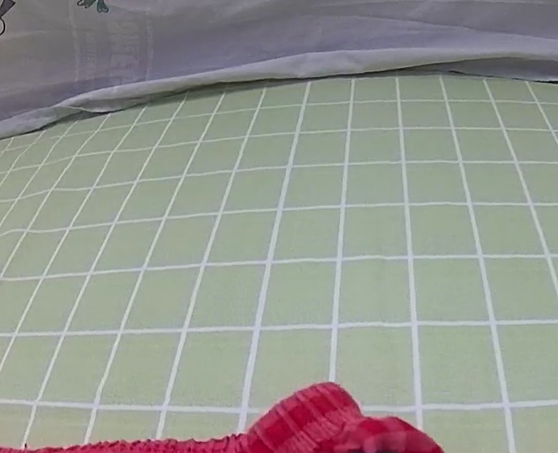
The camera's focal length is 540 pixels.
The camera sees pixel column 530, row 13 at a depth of 42cm.
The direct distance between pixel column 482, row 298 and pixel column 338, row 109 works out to 22cm.
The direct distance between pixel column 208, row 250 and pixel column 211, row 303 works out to 4cm.
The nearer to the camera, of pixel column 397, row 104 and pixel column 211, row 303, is pixel column 211, row 303.
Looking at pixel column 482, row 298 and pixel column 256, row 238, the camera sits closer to pixel column 482, row 298.
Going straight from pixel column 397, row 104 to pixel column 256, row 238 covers 18cm.
